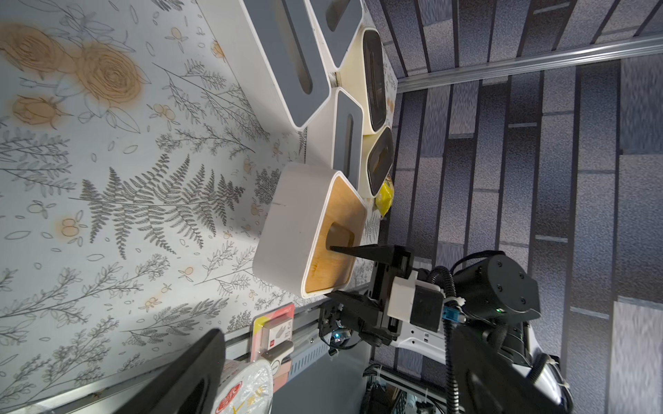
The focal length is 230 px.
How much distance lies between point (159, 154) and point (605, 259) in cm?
98.2

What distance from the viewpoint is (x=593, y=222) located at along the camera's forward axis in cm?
63.2

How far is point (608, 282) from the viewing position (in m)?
0.60

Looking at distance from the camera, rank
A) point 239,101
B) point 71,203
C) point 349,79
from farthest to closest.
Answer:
point 349,79 > point 239,101 > point 71,203

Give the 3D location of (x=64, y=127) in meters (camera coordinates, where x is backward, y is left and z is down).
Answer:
(-0.176, 0.205, -0.056)

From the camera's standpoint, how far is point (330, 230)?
0.815 feet

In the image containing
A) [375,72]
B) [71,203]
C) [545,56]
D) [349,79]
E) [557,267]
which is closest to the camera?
[71,203]

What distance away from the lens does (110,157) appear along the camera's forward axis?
0.20m

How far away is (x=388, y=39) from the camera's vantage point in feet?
2.51

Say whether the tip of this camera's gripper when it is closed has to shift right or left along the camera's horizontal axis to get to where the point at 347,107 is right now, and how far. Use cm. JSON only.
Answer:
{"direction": "right", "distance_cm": 2.4}

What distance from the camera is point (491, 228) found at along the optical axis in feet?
2.43

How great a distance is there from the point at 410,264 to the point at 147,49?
34.6 cm

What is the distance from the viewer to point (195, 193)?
10.45 inches

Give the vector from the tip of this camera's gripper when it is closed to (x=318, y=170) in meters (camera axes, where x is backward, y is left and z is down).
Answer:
(-0.138, 0.016, -0.084)

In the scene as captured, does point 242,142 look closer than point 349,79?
Yes

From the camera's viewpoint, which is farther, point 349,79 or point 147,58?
point 349,79

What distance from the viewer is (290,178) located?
0.771 ft

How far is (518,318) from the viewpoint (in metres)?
0.24

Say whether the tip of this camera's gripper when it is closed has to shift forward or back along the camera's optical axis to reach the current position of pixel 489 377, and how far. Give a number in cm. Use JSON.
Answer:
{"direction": "back", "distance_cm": 2.9}

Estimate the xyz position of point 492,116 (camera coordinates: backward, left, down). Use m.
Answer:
(-0.788, -0.534, -0.283)

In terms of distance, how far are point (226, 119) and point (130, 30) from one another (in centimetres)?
10.7

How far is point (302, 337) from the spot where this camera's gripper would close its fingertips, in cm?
43.2

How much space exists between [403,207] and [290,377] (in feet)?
2.07

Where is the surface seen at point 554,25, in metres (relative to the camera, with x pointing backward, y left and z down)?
(-0.642, -0.605, -0.468)

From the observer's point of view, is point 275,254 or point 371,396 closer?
point 275,254

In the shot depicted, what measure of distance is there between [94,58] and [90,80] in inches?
0.66

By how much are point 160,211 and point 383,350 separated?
2.804 ft
